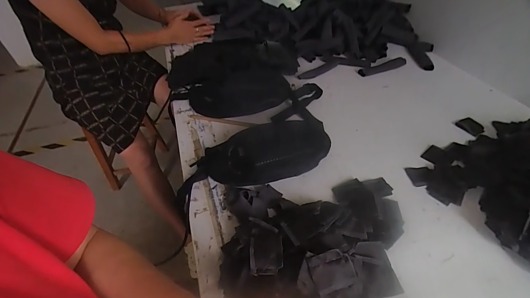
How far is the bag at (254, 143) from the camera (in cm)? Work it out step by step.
Endpoints: (196, 169), (322, 122)
Actual size ≈ 28.8 cm
Size in pixels = sqrt((322 - 196)^2 + (169 - 122)^2) = 134 px
Focal length ≈ 280 px
Depth = focal length * actual size / size in pixels = 280 * 28.8 / 134 = 60.2 cm
